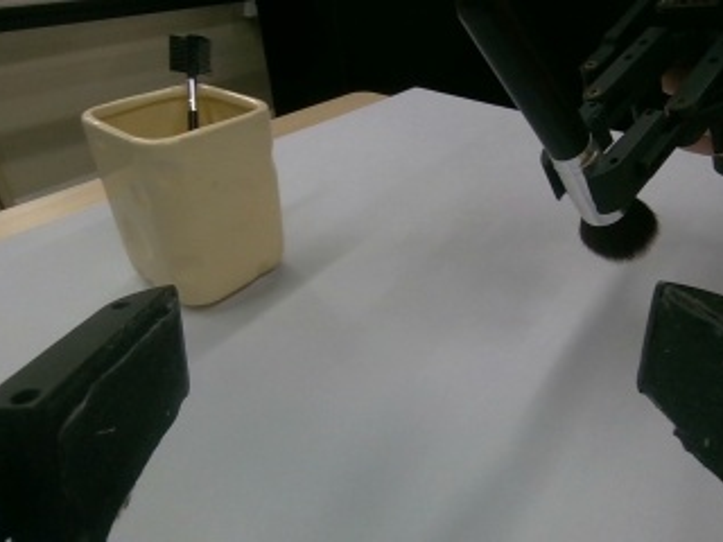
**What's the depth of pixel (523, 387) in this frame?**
9.8 inches

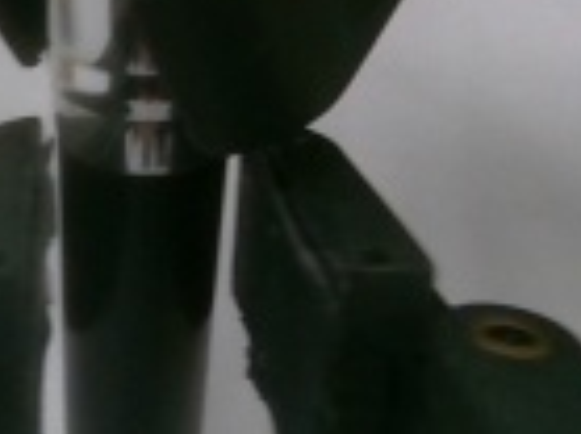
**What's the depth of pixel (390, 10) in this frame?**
3.3 inches

